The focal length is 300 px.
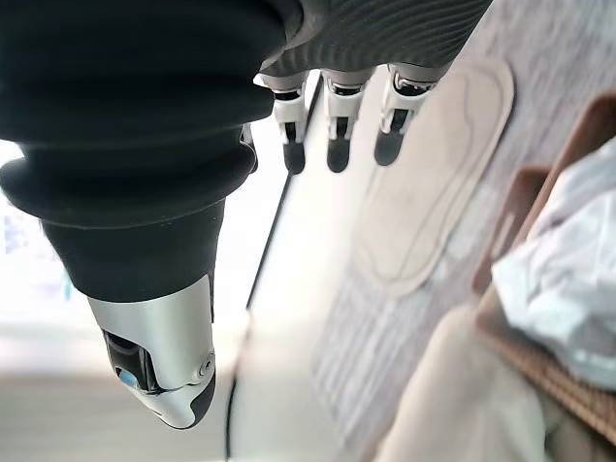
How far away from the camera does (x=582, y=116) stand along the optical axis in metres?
0.369

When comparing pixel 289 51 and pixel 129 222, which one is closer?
pixel 129 222

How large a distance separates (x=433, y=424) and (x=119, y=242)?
1.425ft

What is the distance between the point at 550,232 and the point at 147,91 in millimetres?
425

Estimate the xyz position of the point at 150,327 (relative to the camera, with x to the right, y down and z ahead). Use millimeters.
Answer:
(-47, 29, 88)

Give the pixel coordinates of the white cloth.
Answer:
(570,288)

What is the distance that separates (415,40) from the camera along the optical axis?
0.302 ft

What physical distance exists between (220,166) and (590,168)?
413 millimetres

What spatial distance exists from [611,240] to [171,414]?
0.396m

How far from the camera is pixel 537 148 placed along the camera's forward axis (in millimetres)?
548

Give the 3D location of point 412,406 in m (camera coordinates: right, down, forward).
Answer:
(0.138, 0.231, 0.400)

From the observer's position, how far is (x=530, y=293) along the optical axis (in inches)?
14.16

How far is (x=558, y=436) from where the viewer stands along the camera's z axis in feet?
1.146

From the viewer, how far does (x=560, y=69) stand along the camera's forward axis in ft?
1.757

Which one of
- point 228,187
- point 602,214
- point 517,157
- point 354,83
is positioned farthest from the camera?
point 517,157

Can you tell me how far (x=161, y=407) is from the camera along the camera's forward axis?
111 millimetres

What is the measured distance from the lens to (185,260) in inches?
3.07

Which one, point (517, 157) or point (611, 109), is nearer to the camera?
point (611, 109)
